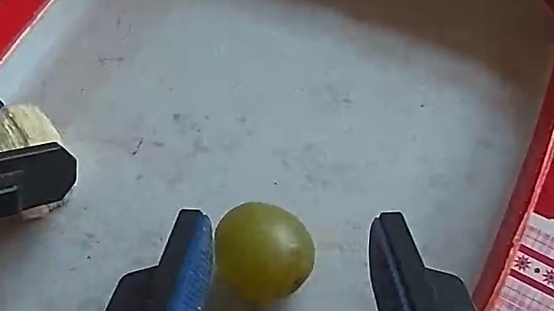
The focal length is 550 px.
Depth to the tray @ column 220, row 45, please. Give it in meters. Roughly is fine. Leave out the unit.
0.20

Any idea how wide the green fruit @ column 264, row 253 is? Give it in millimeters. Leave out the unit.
27

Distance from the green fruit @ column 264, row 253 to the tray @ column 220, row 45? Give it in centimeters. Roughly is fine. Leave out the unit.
9

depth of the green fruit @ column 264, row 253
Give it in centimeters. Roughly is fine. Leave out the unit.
13

